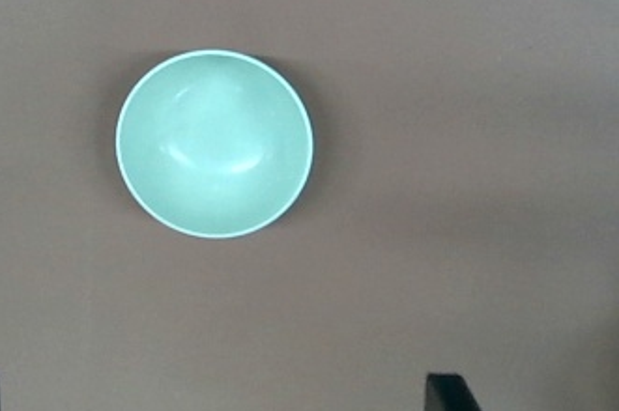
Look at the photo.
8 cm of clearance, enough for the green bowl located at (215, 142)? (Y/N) N
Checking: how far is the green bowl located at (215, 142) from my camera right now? 54.3 cm
